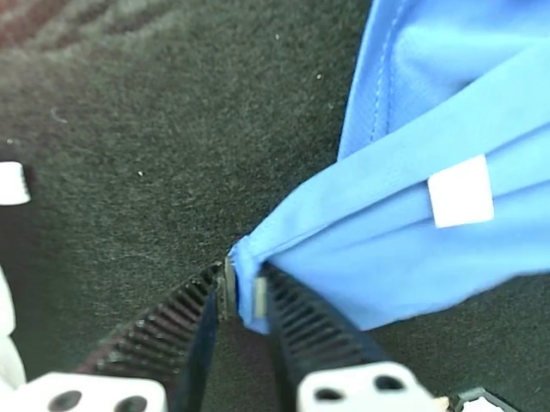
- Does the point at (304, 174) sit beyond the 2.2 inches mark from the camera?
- yep
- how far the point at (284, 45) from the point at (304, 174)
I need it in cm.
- My estimate is 4.1 centimeters.
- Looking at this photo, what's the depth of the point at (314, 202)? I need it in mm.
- I'd say 126 millimeters.
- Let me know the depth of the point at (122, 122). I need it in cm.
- Approximately 11.8 centimeters.
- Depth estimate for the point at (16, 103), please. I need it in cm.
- Maybe 11.3 centimeters.
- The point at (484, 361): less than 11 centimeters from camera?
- nope
